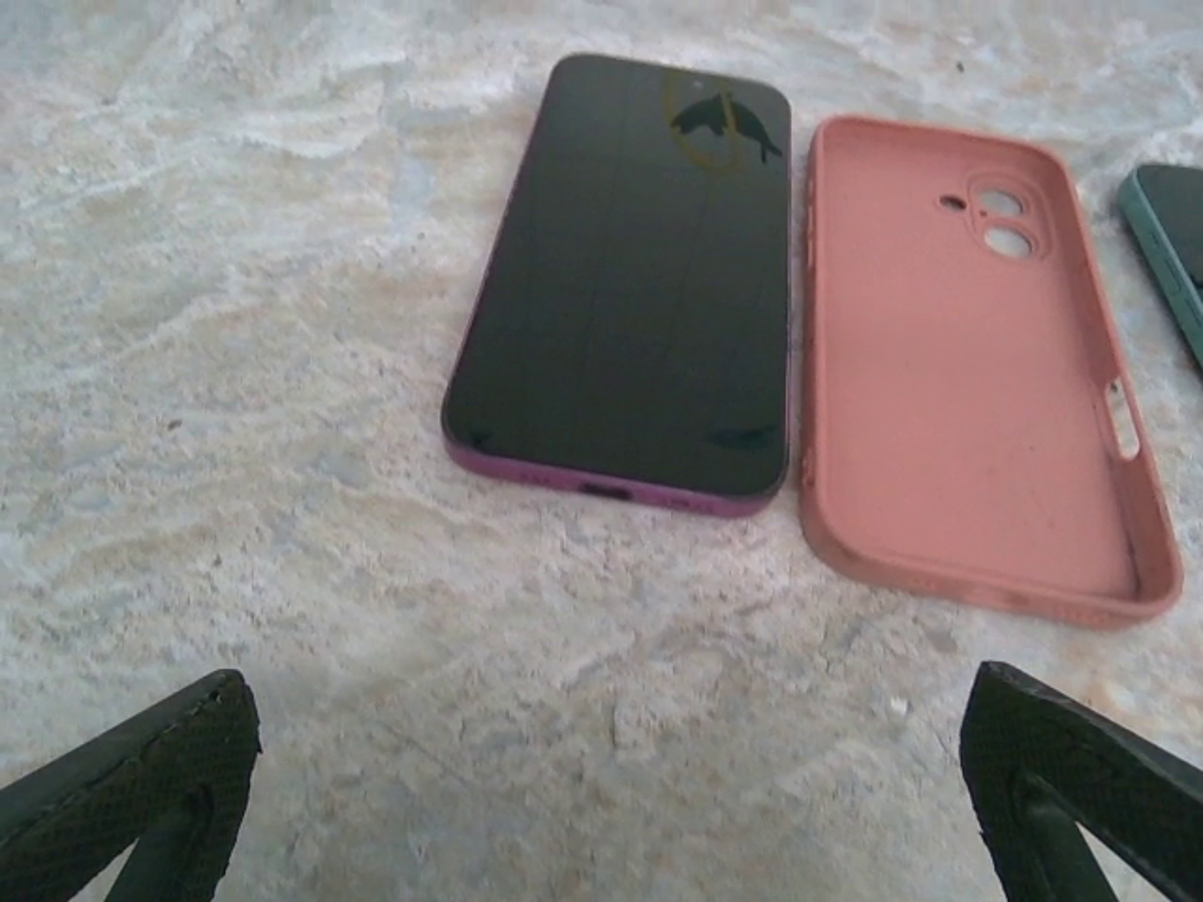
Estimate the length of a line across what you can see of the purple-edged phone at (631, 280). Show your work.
Actual size ≈ 7.0 cm
Endpoints: (491, 257), (787, 306)
Size in pixels = √((787 - 491)² + (306 - 257)²) = 300 px
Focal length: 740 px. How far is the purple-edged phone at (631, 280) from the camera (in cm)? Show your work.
Distance from the camera = focal length · actual size / size in pixels = 740 · 7.0 / 300 = 17.3 cm
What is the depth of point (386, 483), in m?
0.145
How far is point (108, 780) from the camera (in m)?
0.068
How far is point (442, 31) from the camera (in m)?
0.239
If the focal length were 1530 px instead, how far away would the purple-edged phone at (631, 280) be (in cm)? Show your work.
Distance from the camera = focal length · actual size / size in pixels = 1530 · 7.0 / 300 = 35.7 cm
